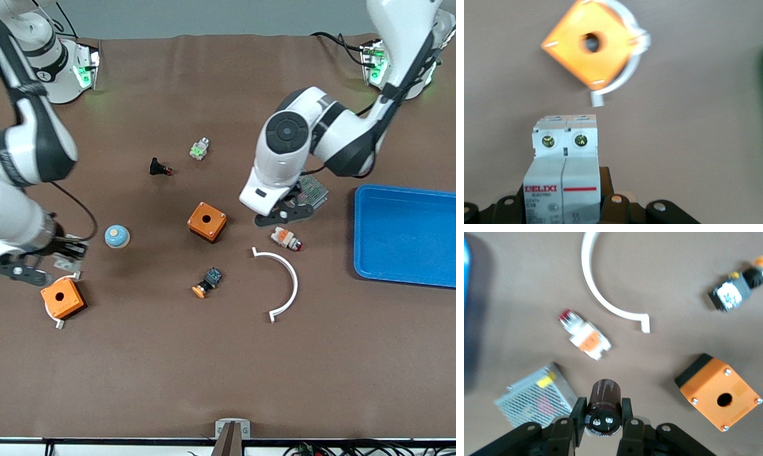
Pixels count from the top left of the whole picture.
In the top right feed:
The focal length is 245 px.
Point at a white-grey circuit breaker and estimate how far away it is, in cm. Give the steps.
Pixel: (562, 174)
Edge pixels: (524, 178), (600, 177)
Apparent span = √((600 - 524)² + (178 - 177)²) = 76 px
Real span ≈ 3.6 cm
Depth = focal length · real span / apparent span = 245 · 3.6 / 76 = 11.6 cm
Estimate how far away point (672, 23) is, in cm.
31.3
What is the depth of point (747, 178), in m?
0.352
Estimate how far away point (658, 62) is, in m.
0.322
